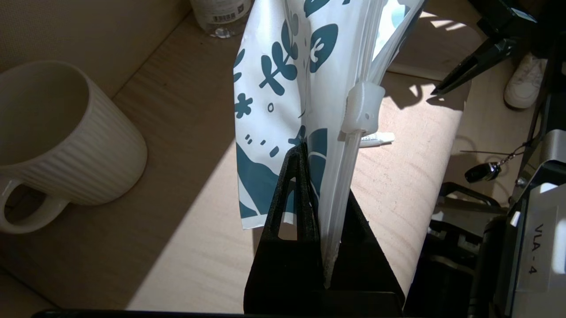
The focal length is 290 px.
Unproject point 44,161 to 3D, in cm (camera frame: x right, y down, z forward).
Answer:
(-15.9, -0.2, 19.1)

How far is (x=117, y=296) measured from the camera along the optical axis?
0.226 metres

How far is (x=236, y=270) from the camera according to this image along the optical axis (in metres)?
0.238

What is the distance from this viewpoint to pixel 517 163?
44.0 centimetres

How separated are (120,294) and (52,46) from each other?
210mm

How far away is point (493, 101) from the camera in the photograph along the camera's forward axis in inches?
44.64

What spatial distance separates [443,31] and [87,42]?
39.0cm

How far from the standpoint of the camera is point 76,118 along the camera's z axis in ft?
0.837

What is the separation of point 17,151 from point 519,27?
41.4cm

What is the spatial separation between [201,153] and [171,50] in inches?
5.59

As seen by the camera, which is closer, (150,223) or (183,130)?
(150,223)

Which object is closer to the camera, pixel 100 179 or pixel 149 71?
pixel 100 179

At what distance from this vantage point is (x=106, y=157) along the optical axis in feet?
0.729

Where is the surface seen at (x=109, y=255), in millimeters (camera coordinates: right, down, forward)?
(-144, 77, 239)

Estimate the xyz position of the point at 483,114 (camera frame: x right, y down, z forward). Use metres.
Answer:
(0.791, -0.195, 1.124)

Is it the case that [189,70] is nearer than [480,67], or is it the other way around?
[480,67]

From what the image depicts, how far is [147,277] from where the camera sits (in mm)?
233

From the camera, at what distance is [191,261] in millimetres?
240

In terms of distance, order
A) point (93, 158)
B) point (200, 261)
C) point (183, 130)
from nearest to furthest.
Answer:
point (93, 158) < point (200, 261) < point (183, 130)

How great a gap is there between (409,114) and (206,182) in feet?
0.721

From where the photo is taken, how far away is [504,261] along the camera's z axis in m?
0.371

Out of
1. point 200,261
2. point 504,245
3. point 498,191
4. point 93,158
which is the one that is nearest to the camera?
point 93,158

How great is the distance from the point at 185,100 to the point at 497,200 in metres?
0.893
